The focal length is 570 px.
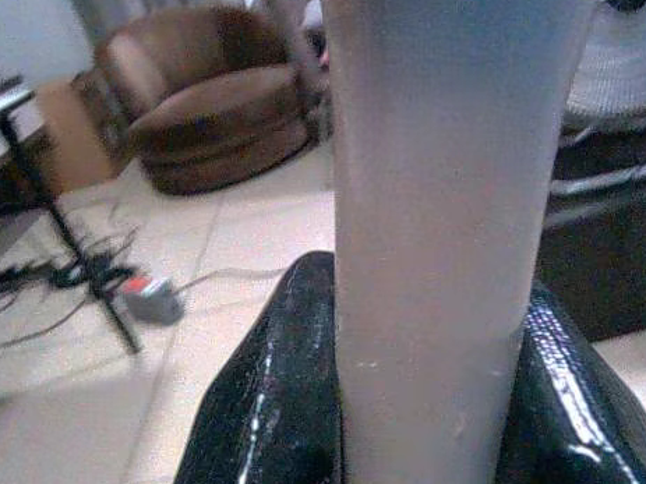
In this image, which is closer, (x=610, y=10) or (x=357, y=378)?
(x=357, y=378)

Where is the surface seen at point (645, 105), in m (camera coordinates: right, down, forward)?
(0.529, -0.224, 0.893)

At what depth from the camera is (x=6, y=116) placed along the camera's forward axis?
1.070m

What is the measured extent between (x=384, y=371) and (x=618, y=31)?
1.009 m

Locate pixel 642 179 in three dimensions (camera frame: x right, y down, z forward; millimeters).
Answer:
(538, -105, 919)

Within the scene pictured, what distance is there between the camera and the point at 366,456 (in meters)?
0.067

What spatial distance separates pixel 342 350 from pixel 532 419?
0.022 meters

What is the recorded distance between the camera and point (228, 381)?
0.065 meters

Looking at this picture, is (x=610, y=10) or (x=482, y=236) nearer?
(x=482, y=236)

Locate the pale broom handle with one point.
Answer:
[442, 209]

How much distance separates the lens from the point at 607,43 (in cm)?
88.5

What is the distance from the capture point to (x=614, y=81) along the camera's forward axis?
35.21 inches

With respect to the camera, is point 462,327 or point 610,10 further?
point 610,10

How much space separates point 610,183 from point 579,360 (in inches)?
38.60

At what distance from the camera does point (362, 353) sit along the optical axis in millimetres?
61

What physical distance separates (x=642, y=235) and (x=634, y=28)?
0.338 metres

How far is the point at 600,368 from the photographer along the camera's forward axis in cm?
6.3

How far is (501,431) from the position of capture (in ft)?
0.214
